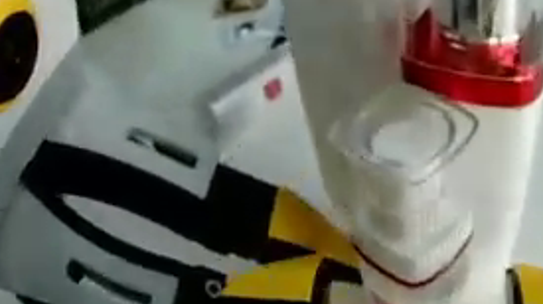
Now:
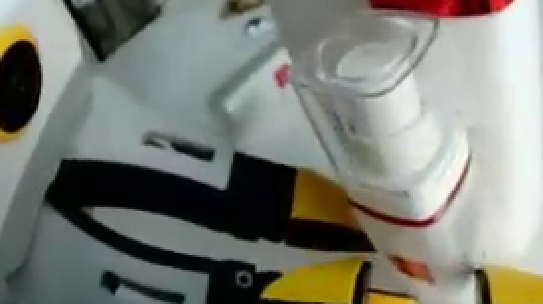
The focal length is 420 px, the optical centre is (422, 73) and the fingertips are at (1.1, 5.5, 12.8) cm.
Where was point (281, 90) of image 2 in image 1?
[269, 103]
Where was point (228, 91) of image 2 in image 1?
[216, 95]
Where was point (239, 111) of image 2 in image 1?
[226, 117]
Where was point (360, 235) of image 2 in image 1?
[342, 267]
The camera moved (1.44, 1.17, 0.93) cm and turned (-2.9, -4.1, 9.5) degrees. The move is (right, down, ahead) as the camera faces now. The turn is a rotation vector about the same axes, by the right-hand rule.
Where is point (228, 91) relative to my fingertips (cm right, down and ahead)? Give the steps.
Same point in image 1: (216, 95)
Lens distortion: noticeable, but triangulation still works here
Corrected for the turn = (216, 95) rotated by (2.9, 4.1, -9.5) degrees = (257, 104)
Shift in x = 257 − 228 = 29 px
Pixels from centre = 257 − 422 = -165 px
Depth = (focal length × move right − pixels from centre × move ahead) ÷ shift = (420 × 1.44 − (-165) × 0.93) ÷ 29 = (604.8 − (-153.45)) ÷ 29 = 758.25 ÷ 29 = 26.1 cm
Right of the camera ≈ -13.1 cm
Down from the camera ≈ 1.3 cm
From the fingertips = (right, down, depth) − fingertips = (-13.1, 1.3, 26.1) − (1.1, 5.5, 12.8) = (-14.2, -4.2, 13.3) cm
Between the fingers? no
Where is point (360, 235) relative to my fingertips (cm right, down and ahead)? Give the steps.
Same point in image 1: (342, 267)
Lens distortion: noticeable, but triangulation still works here
Corrected for the turn = (342, 267) rotated by (2.9, 4.1, -9.5) degrees = (404, 248)
Shift in x = 404 − 360 = 44 px
Pixels from centre = 404 − 422 = -18 px
Depth = (focal length × move right − pixels from centre × move ahead) ÷ shift = (420 × 1.44 − (-18) × 0.93) ÷ 44 = (604.8 − (-16.74)) ÷ 44 = 621.54 ÷ 44 = 14.1 cm
Right of the camera ≈ -2.2 cm
Down from the camera ≈ 5.8 cm
From the fingertips = (right, down, depth) − fingertips = (-2.2, 5.8, 14.1) − (1.1, 5.5, 12.8) = (-3.3, 0.3, 1.3) cm
Between the fingers? maybe
